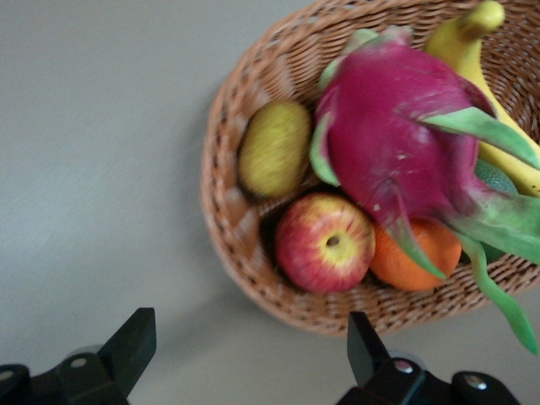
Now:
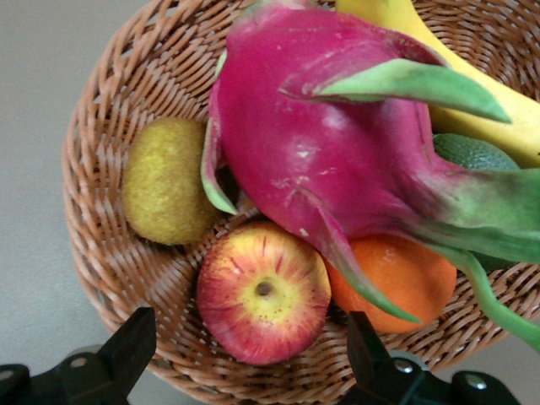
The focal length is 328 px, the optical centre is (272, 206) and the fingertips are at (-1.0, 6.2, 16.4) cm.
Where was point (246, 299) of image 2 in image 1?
[322, 245]
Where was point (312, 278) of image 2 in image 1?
[368, 239]
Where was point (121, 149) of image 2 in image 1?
[247, 117]
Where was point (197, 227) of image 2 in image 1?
[291, 187]
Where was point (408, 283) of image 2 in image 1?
[430, 257]
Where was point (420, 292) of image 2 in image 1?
[436, 264]
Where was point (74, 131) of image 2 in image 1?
[225, 97]
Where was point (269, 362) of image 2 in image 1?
[325, 292]
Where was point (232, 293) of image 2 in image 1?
[314, 239]
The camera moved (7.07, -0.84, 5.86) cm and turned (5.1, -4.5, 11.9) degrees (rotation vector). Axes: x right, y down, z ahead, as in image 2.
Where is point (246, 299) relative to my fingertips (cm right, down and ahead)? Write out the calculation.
Match in image 1: (322, 245)
Lens distortion: small
Without the rotation = (322, 245) rotated by (-5.1, 4.5, -11.9) degrees = (360, 261)
Shift in x = 360 - 246 = 114 px
Pixels from centre = 360 - 272 = 88 px
Depth = (focal length * move right - pixels from centre * move ahead) / shift = (328 * 7.07 - 88 * 5.86) / 114 = (2318.96 - 515.68) / 114 = 1803.28 / 114 = 15.8 cm
Right of the camera = (x - centre x) * depth / focal length = (246 - 272) * 15.8 / 328 = -1.3 cm
Down from the camera = (y - centre y) * depth / focal length = (299 - 206) * 15.8 / 328 = 4.5 cm
Offset = (right, down, depth) - fingertips = (-1.3, 4.5, 15.8) - (-1.0, 6.2, 16.4) = (-0.3, -1.7, -0.6) cm
Is that point where the fingertips would close? maybe
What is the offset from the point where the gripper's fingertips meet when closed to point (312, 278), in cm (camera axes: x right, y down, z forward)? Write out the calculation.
Match in image 1: (368, 239)
Lens distortion: small
Without the rotation = (368, 239) rotated by (-5.1, 4.5, -11.9) degrees = (406, 246)
Shift in x = 406 - 312 = 94 px
Pixels from centre = 406 - 272 = 134 px
Depth = (focal length * move right - pixels from centre * move ahead) / shift = (328 * 7.07 - 134 * 5.86) / 94 = (2318.96 - 785.24) / 94 = 1533.72 / 94 = 16.3 cm
Right of the camera = (x - centre x) * depth / focal length = (312 - 272) * 16.3 / 328 = 2.0 cm
Down from the camera = (y - centre y) * depth / focal length = (278 - 206) * 16.3 / 328 = 3.6 cm
Offset = (right, down, depth) - fingertips = (2.0, 3.6, 16.3) - (-1.0, 6.2, 16.4) = (3.0, -2.6, -0.1) cm
Is that point where the fingertips would close? no
